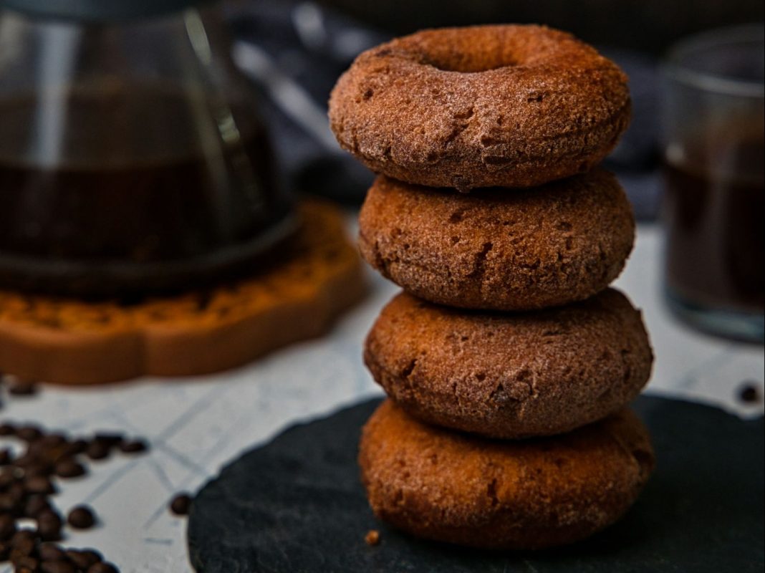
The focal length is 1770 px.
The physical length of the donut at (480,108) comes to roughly 3.1 in.
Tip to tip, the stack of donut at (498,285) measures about 5.5 in.
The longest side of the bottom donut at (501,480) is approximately 3.0 in.
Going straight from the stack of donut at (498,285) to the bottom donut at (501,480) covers 2.2 in.
